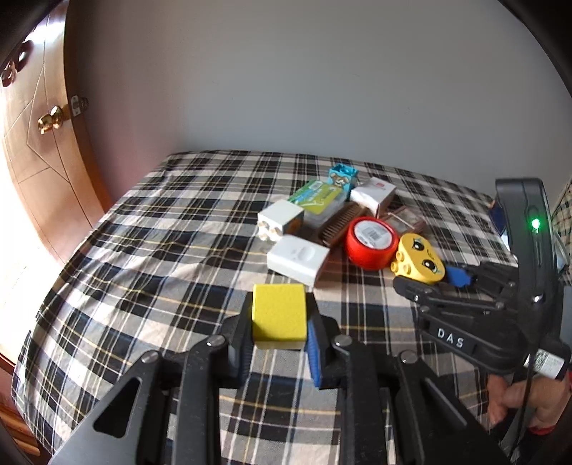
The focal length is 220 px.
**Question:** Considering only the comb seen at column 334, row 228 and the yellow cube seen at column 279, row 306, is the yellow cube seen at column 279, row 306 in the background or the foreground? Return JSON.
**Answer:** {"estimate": "the foreground"}

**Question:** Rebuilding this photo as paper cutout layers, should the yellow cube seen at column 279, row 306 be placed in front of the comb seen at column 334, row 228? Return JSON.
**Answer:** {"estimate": "yes"}

